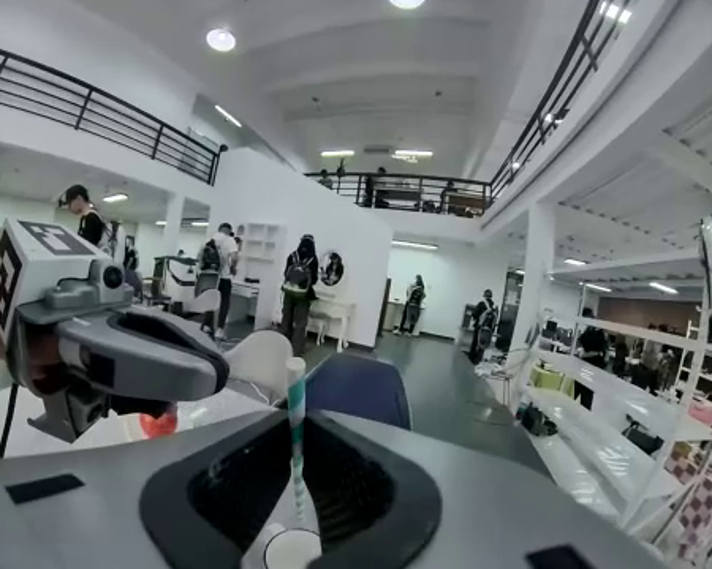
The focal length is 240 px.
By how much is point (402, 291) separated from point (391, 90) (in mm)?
4848

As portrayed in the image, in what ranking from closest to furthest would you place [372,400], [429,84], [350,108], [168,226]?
[372,400] → [168,226] → [429,84] → [350,108]

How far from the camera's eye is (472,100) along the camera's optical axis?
187.08 inches

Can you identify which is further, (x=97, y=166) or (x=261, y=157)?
(x=261, y=157)

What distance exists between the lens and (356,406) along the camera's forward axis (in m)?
0.815

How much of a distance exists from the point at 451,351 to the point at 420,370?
5.400 feet

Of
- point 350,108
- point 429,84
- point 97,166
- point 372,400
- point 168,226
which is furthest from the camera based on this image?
point 350,108

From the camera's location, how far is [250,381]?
1.011m

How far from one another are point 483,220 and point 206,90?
20.955 ft

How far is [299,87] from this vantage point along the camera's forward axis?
499.0 cm

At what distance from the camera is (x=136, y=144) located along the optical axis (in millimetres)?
2833

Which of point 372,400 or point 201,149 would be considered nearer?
point 372,400

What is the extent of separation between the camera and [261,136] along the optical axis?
228.38 inches

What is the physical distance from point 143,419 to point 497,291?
6544mm

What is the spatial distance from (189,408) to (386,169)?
9.169m

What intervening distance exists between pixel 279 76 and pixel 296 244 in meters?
4.483

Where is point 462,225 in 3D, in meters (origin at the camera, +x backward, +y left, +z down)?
(-4.857, -2.212, -1.203)

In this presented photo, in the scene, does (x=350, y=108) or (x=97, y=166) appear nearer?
(x=97, y=166)

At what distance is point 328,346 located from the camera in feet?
11.833

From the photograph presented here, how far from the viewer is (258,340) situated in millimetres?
1071

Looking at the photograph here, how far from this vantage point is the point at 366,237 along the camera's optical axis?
151.56 inches

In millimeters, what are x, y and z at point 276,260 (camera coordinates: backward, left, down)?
(-3987, 1377, -439)

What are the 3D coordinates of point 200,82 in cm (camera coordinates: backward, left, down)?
(-355.3, 307.0, -448.0)
